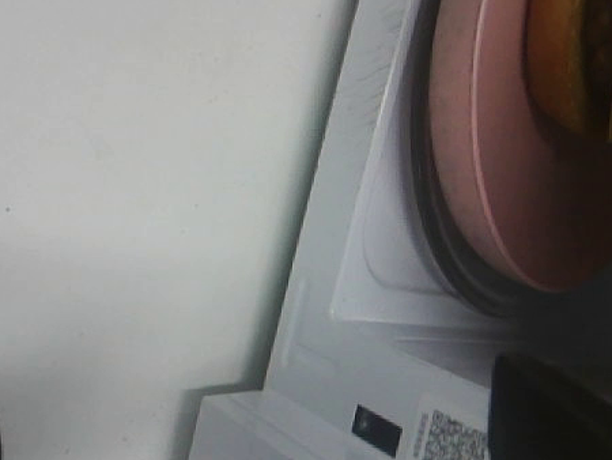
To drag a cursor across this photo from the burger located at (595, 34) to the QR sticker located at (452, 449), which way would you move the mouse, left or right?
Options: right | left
left
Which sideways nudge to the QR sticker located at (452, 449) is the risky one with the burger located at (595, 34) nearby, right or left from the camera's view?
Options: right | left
right
